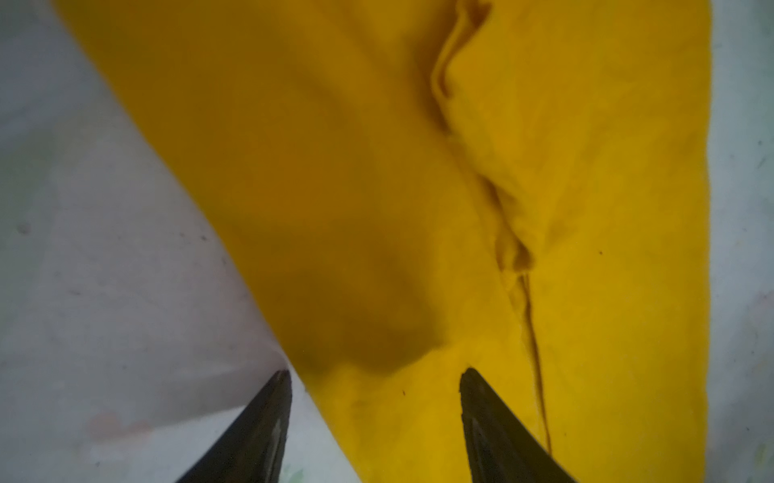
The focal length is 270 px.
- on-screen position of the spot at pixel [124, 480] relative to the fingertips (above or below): below
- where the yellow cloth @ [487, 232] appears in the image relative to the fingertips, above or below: above
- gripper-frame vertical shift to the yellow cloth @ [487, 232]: up: 4 cm
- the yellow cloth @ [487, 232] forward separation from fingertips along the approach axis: 3 cm
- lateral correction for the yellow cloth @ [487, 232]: right
